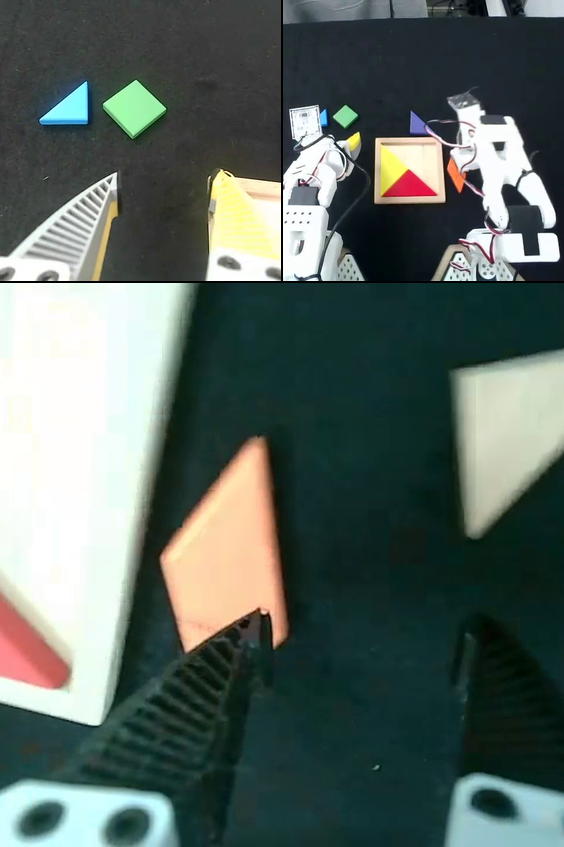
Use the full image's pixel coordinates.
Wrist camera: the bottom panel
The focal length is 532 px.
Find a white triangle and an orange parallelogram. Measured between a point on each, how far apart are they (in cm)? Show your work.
White triangle: at (537, 413), depth: about 10.2 cm
Orange parallelogram: at (226, 559), depth: about 11.8 cm
Difference in the image plane: about 6.8 cm
Depth difference = 11.8 - 10.2 = 1.6 cm
Distance = sqrt(difference in the image plane^2 + depth difference^2) = sqrt(6.8^2 + 1.6^2) = 7.0 cm
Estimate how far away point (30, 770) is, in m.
0.163
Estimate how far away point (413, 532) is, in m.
0.122
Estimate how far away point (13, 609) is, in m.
0.133
